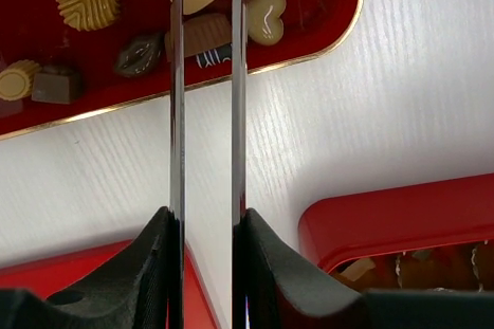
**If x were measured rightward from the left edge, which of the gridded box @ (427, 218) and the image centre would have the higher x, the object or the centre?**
The object

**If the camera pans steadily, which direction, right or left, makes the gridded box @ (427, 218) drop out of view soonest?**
Left

